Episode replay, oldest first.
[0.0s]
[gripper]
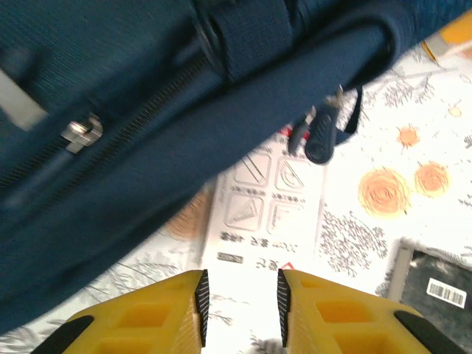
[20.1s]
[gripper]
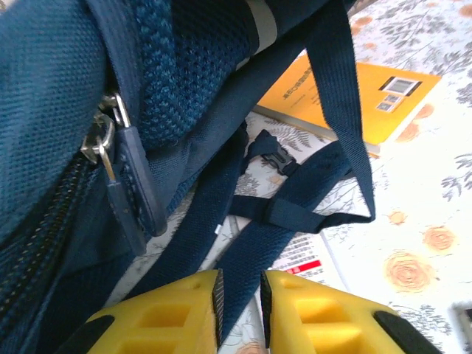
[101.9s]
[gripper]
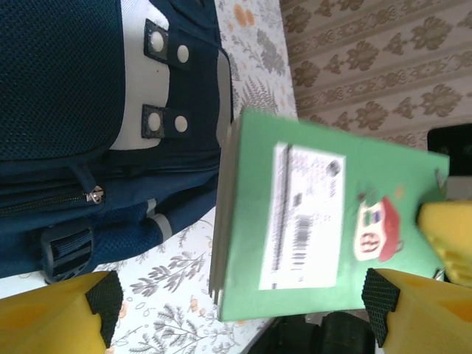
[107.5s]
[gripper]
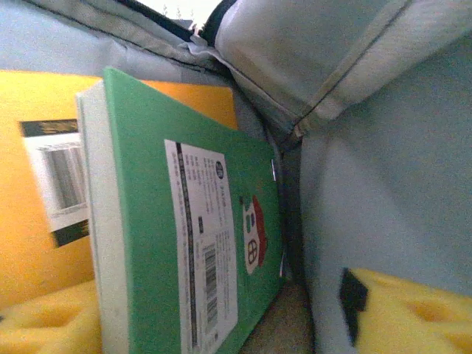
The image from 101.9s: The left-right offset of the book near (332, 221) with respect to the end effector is four centimetres right.
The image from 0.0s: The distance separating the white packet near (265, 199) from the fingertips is twelve centimetres.
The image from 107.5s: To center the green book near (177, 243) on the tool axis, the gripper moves two centimetres left and one centimetre up.
